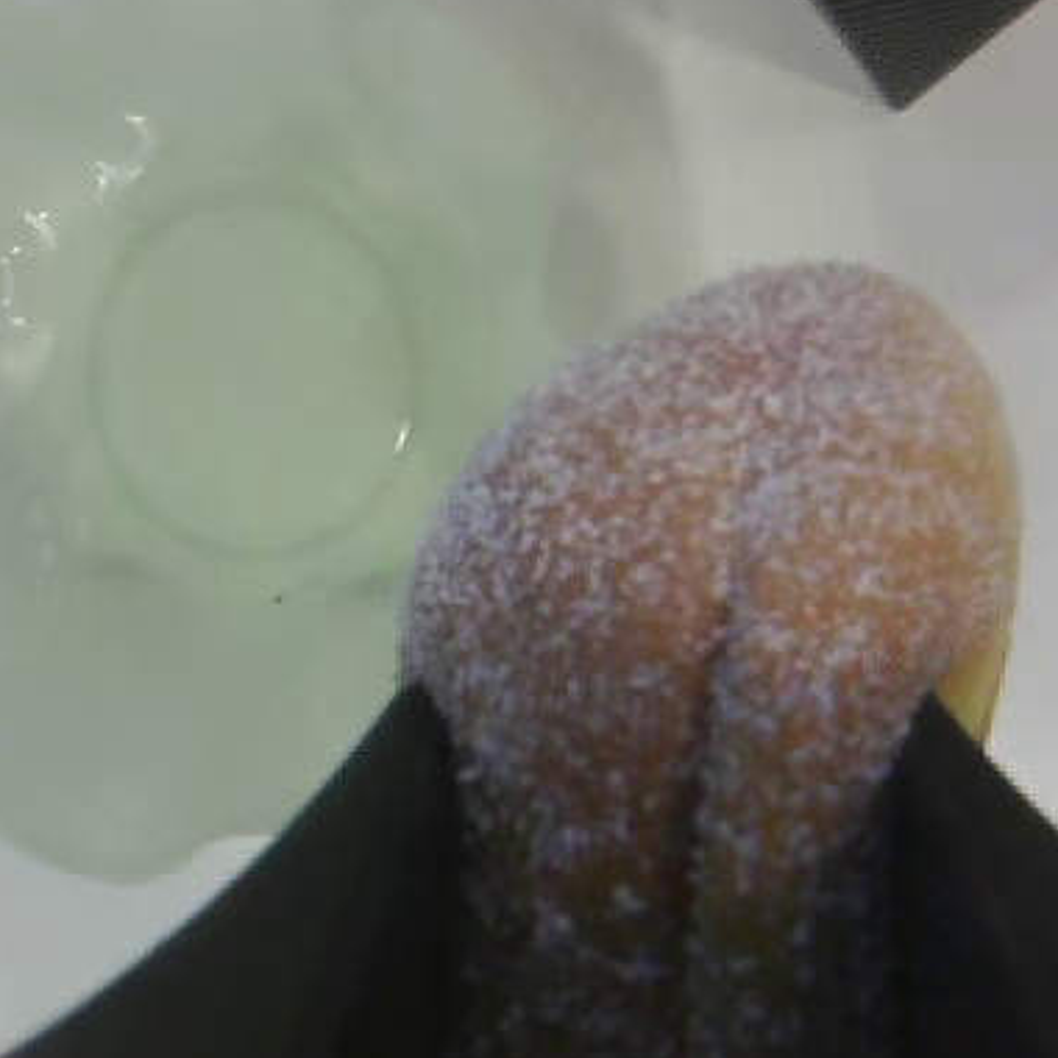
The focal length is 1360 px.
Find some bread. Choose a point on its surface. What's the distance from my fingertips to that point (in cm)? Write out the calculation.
Where the fingertips would meet: at (666, 787), depth ≈ 12.0 cm
Bread: at (703, 577), depth ≈ 9.9 cm
Ahead = object depth − fingertip depth = 9.9 − 12.0 = -2.1 cm
Right of the fingertips ≈ 0.2 cm
Down from the fingertips ≈ -2.1 cm
Straight-line distance = √(ahead² + right² + down²) = √((-2.1)² + 0.2² + (-2.1)²) = 3.0 cm
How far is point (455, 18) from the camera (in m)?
0.33
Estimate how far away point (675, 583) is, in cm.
9.8
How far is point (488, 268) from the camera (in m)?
0.31
